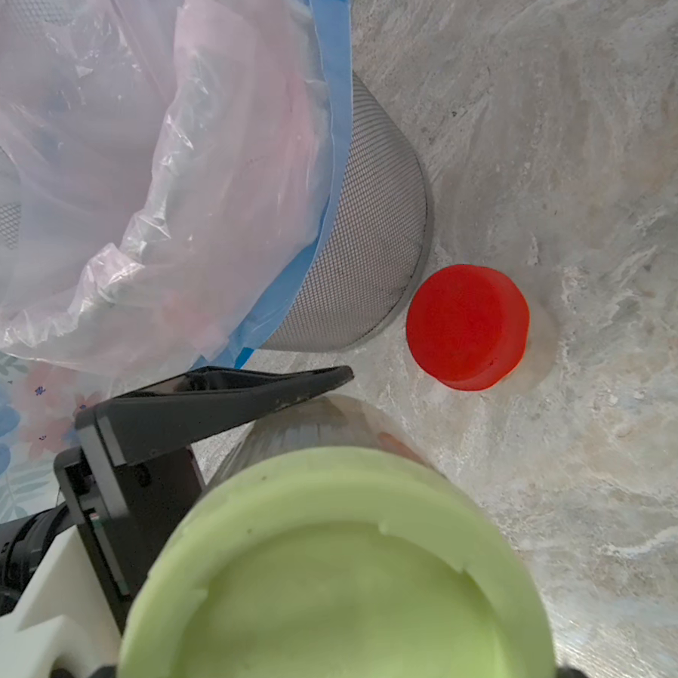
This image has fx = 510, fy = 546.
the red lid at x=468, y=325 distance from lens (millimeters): 298
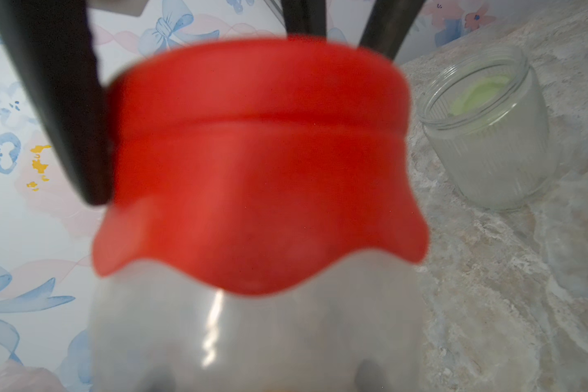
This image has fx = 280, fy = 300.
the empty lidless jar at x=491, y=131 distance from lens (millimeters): 215
